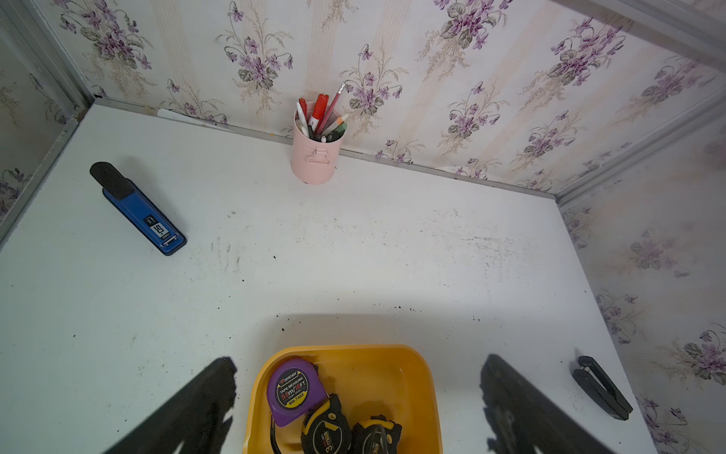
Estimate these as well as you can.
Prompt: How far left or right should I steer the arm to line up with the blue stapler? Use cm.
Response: 31.9cm left

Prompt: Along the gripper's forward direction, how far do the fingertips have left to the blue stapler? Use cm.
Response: 27.7cm

